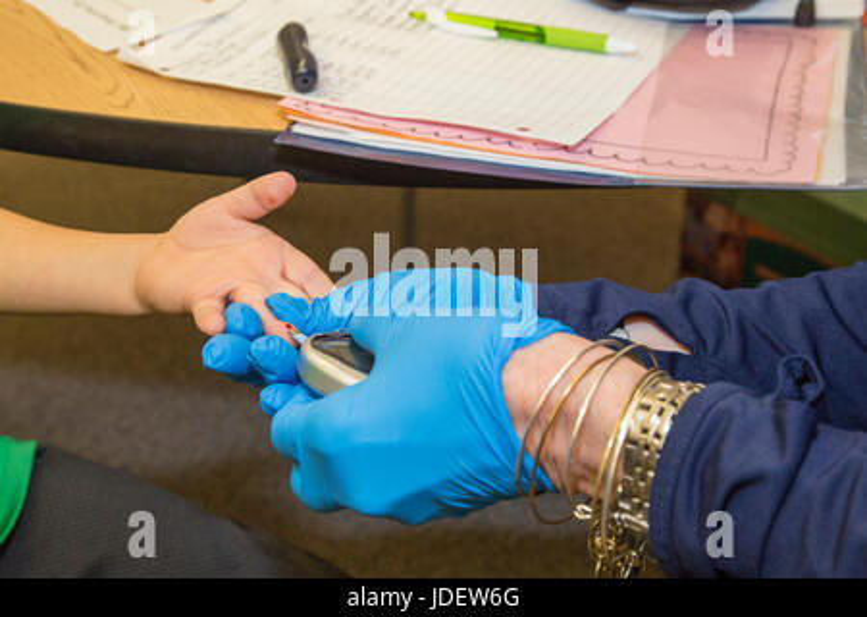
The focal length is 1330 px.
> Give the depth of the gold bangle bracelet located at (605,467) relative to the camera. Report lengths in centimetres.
~56.9 centimetres
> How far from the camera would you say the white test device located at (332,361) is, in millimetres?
~627 millimetres
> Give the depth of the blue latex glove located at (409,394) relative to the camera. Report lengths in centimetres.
~59.1 centimetres
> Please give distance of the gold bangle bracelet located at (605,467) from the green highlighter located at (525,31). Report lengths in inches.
~11.9 inches
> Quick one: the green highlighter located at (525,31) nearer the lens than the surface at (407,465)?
nope
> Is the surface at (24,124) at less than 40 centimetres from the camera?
nope
